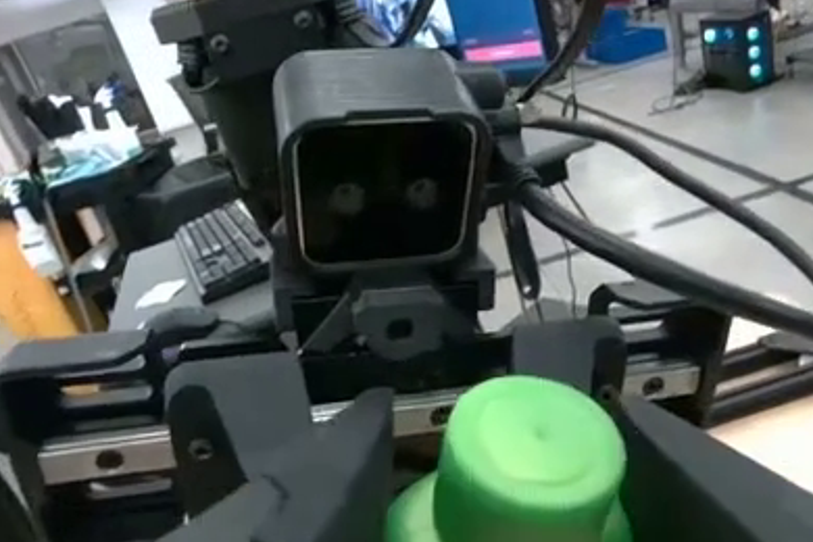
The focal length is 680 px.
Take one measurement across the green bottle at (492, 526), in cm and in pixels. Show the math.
True size ≈ 3.2 cm
Edges: (388, 526), (626, 526)
Size in pixels = 626 − 388 = 238 px
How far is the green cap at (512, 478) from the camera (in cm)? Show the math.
True size ≈ 2.1 cm
Edges: (441, 461), (610, 503)
Size in pixels = √((610 − 441)² + (503 − 461)²) = 174 px
Depth = focal length × true size ÷ size in pixels = 680 × 2.1 ÷ 174 = 8.2 cm
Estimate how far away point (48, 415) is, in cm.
15.8
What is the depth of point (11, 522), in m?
0.549
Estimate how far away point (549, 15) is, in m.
0.769
